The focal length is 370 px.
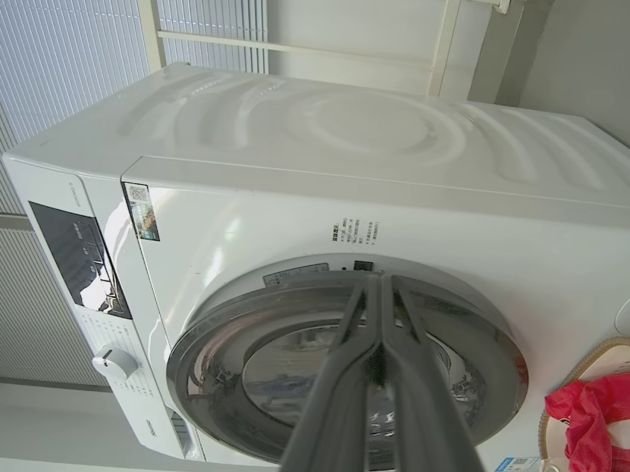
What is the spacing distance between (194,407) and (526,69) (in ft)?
3.847

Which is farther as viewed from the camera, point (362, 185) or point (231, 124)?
point (231, 124)

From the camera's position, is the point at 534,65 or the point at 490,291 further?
the point at 534,65

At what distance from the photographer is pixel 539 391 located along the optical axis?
529 millimetres

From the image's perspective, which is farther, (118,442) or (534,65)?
(118,442)

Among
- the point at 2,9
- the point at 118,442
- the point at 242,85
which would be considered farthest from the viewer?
the point at 118,442

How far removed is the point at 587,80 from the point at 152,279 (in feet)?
3.027

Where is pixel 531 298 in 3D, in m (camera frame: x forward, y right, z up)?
(0.430, 0.271, -0.078)

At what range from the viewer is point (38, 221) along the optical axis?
0.460 metres

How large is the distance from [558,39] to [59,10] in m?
1.531

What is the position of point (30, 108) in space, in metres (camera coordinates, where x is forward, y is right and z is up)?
(1.547, -1.059, 0.475)

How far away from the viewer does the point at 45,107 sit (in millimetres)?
1536

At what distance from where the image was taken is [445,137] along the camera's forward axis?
1.842 feet

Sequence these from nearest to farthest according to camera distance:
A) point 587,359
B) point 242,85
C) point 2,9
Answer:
point 587,359, point 242,85, point 2,9

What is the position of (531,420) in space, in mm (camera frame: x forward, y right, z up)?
(575, 371, -318)

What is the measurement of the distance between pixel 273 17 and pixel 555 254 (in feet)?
3.951

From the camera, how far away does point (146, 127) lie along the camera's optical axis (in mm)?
521

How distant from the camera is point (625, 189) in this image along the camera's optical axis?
433 mm

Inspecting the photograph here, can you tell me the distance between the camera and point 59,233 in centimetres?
47.0

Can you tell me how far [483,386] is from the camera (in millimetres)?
463

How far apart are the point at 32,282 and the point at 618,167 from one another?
2.381 m

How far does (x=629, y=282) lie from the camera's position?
1.314 feet

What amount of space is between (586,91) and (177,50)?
125.7cm
